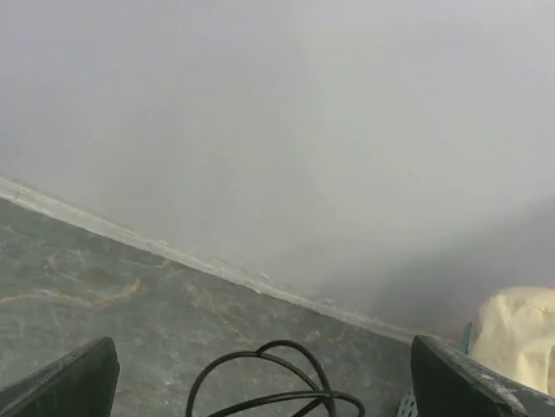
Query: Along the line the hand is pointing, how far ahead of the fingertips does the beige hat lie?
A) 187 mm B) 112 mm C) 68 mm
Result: A
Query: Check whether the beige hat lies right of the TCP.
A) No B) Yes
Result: B
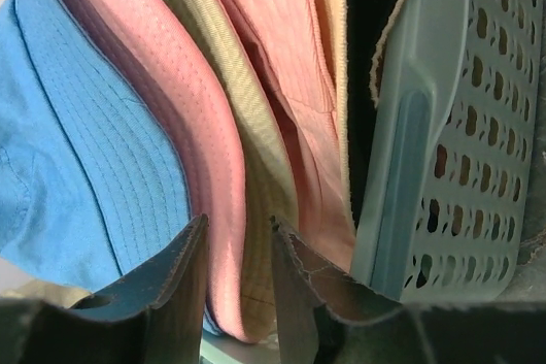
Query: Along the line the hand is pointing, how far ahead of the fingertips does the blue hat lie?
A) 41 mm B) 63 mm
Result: A
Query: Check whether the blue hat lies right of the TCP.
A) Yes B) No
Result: B
